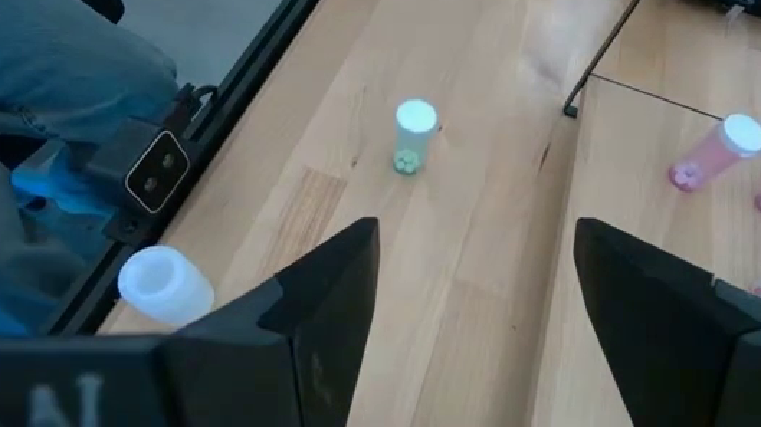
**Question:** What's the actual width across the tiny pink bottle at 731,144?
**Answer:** Just about 2.4 centimeters.

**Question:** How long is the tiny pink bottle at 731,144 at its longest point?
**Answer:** 6.7 centimeters end to end.

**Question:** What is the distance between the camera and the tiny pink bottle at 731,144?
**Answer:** I'd estimate 28.4 centimeters.

